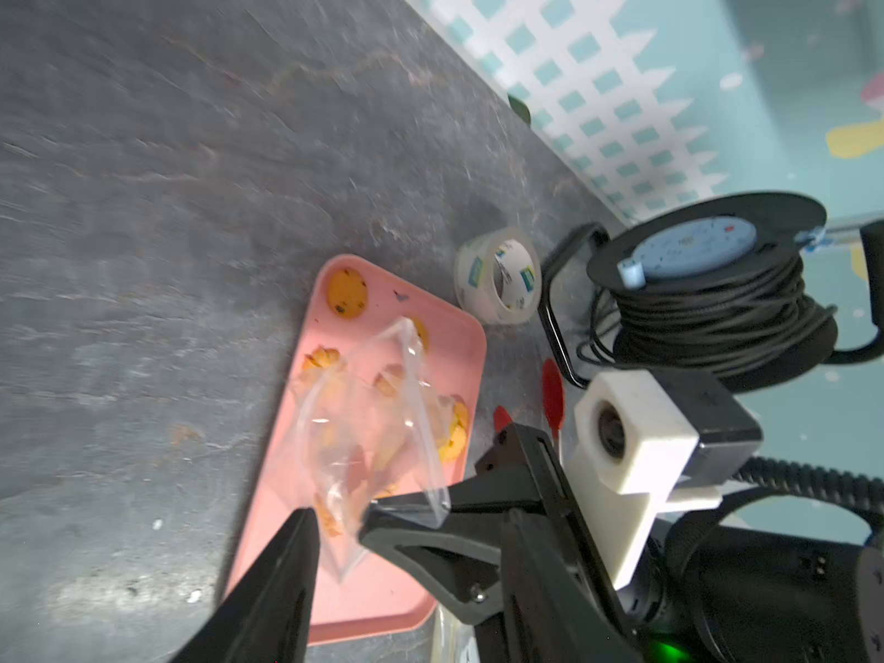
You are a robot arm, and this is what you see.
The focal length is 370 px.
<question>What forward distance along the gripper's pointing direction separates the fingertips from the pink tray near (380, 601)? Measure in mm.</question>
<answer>142 millimeters</answer>
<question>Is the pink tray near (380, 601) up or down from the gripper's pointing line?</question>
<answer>down</answer>
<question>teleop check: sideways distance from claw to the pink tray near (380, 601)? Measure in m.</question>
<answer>0.023 meters left</answer>
